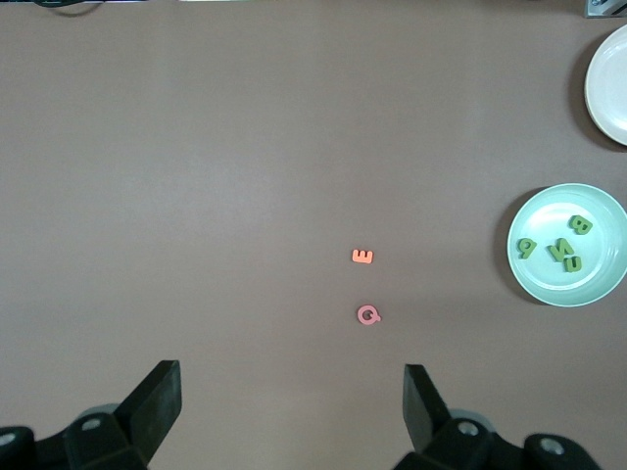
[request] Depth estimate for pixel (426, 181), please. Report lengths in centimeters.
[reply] 62.7
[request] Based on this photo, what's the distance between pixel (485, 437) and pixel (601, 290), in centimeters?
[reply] 65.8
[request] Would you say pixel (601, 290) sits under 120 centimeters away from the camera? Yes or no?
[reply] Yes.
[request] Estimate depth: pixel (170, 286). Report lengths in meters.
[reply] 0.650
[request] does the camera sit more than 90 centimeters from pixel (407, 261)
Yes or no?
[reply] No.
